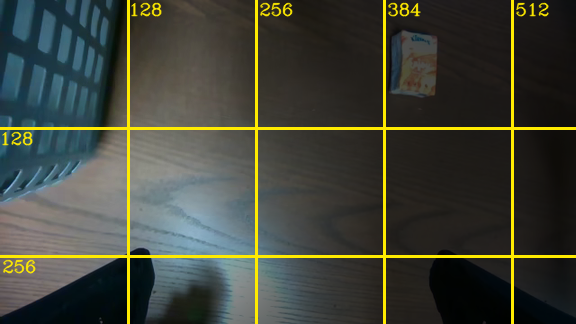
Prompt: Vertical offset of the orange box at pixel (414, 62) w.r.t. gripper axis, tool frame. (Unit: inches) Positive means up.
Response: 1.0

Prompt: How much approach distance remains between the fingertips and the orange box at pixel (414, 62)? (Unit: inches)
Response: 11.9

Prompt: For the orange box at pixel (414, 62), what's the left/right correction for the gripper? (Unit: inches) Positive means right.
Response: 6.0

